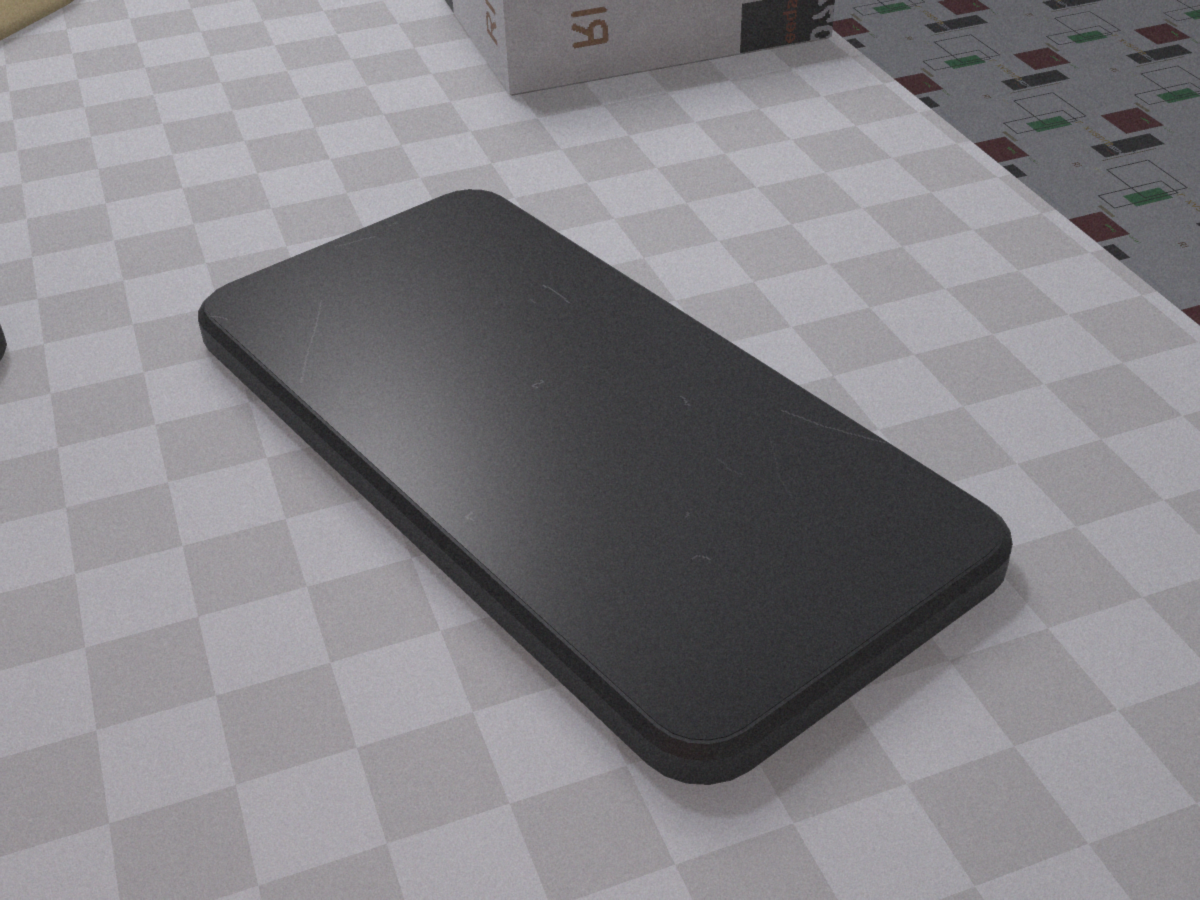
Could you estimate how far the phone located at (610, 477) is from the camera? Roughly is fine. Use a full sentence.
The camera's distance to the phone located at (610, 477) comes out to 22 cm.

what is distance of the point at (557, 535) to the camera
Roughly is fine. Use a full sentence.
In this image, the depth of the point at (557, 535) is roughly 21 cm.

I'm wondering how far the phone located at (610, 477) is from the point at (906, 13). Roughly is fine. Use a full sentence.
The estimated distance from the phone located at (610, 477) to the point at (906, 13) is 250 cm.

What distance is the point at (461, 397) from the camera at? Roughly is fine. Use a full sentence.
The point at (461, 397) sits 24 cm from the camera.

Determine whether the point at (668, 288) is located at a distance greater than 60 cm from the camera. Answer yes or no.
No.

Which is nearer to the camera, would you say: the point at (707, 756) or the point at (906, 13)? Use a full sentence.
Of the point at (707, 756) and the point at (906, 13), the one in front from the camera's view is the point at (707, 756).

